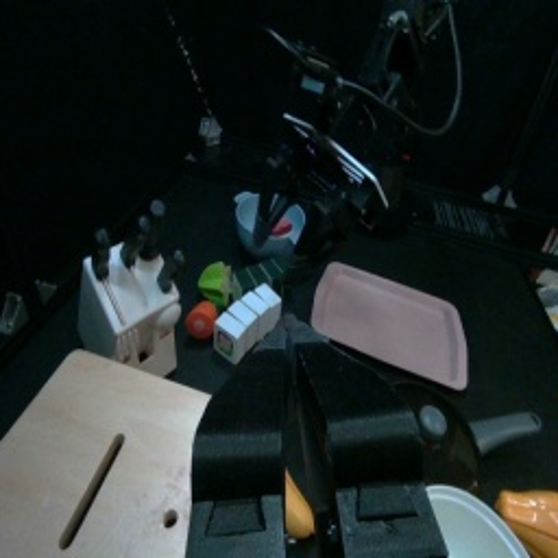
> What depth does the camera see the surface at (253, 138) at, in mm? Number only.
829
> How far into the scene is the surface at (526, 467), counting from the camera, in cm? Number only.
39
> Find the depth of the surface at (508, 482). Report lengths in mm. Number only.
371
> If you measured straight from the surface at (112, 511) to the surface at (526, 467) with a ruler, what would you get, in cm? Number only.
43
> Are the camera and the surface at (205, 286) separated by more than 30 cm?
yes
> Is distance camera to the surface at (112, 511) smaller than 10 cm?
no
